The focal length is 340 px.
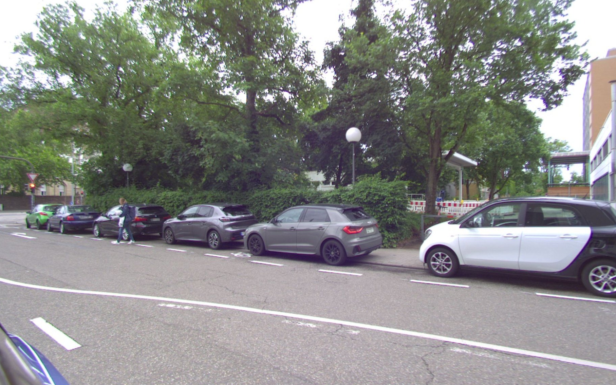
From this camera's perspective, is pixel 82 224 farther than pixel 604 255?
Yes

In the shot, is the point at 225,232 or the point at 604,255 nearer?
the point at 604,255

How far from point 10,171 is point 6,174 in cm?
71

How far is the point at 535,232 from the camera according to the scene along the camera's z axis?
575 centimetres

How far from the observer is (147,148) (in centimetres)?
2499

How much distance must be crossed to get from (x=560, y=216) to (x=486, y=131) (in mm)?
9628

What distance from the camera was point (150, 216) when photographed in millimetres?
13623

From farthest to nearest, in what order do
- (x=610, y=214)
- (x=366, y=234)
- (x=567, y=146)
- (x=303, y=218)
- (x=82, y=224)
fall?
(x=567, y=146) → (x=82, y=224) → (x=303, y=218) → (x=366, y=234) → (x=610, y=214)

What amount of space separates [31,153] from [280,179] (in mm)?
57095

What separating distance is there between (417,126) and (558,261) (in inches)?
431

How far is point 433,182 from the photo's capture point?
13791 mm

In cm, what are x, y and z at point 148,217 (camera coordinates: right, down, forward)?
(-644, 100, 1371)

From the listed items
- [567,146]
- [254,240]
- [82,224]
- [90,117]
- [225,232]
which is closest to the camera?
[254,240]

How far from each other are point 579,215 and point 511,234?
1511mm

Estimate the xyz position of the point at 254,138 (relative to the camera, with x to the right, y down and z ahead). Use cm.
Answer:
(-228, -226, 1449)

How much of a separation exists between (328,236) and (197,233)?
5189mm

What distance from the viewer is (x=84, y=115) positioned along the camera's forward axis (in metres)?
20.2

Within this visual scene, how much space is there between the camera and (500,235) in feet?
19.8

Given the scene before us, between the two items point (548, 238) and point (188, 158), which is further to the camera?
point (188, 158)

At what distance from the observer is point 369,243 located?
25.9 feet

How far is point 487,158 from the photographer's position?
39.3 m

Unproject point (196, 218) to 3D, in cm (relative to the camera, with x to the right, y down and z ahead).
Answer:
(-374, 85, 1132)

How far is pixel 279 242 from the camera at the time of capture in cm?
888
